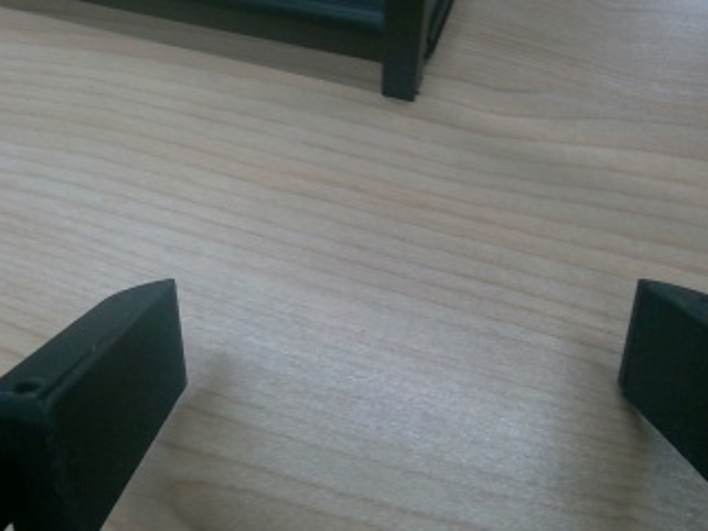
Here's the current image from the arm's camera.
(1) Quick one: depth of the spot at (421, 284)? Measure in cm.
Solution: Maybe 12 cm.
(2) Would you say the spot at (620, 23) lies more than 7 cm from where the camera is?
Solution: Yes.
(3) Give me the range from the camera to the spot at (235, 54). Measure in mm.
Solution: It's 161 mm away.
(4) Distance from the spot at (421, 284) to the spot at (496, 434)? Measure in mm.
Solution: My estimate is 39 mm.
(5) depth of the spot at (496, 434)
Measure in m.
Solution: The camera is 0.10 m from the spot at (496, 434).
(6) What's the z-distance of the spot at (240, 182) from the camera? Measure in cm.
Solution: Looks like 14 cm.
